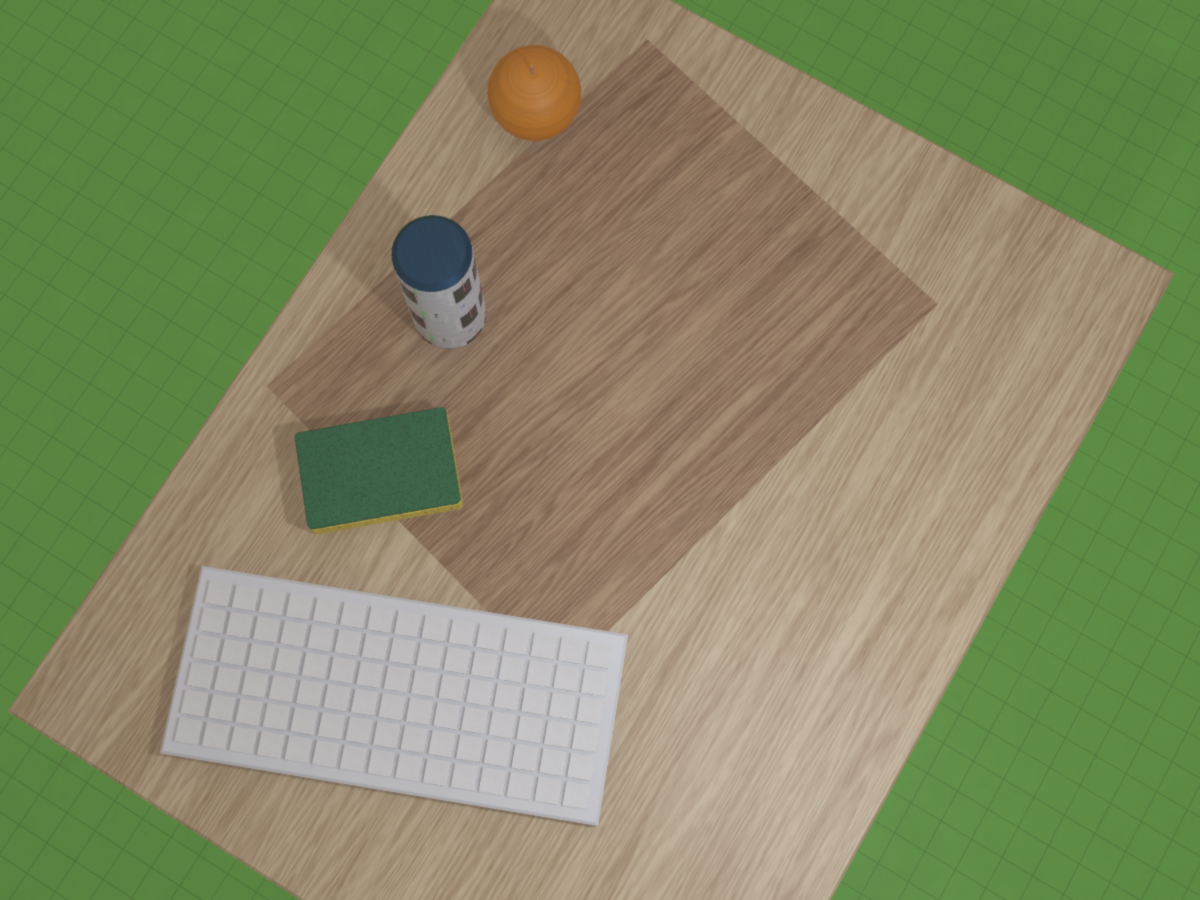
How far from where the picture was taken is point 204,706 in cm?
108.6

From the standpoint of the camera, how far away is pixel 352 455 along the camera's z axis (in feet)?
3.668

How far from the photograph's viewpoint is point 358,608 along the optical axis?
1102 millimetres

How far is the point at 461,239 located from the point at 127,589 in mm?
347

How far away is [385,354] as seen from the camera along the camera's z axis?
45.73 inches

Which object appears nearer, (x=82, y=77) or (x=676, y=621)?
(x=676, y=621)

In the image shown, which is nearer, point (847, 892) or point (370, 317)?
point (370, 317)

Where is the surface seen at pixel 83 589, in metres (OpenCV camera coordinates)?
(-0.618, 0.167, 1.912)

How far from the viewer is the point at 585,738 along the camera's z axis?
1.081m

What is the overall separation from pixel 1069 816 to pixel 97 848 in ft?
3.681

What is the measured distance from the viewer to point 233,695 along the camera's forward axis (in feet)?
3.579

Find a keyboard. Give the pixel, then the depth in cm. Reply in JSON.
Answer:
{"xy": [397, 695], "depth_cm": 108.8}

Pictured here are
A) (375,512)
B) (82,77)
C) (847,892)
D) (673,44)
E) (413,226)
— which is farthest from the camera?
(82,77)

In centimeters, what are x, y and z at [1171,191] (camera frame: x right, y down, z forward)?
(72.5, -32.8, 202.7)

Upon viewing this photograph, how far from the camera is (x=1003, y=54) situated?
6.797 feet

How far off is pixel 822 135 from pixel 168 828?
1146 mm

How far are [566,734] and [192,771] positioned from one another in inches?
10.14

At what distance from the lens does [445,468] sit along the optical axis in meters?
1.116
